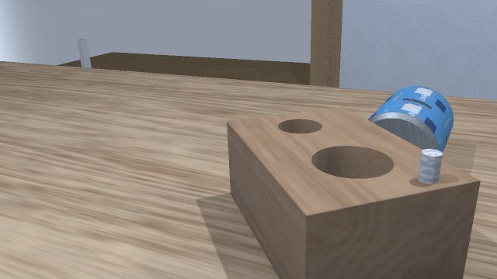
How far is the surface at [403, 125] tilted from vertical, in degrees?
~0 degrees
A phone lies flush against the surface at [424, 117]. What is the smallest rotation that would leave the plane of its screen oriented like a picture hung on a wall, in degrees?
~58 degrees
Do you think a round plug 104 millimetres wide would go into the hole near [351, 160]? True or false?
false
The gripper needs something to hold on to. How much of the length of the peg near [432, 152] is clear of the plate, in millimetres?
~18 millimetres
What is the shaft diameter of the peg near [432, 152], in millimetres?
~11 millimetres
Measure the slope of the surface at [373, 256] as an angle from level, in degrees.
~90 degrees
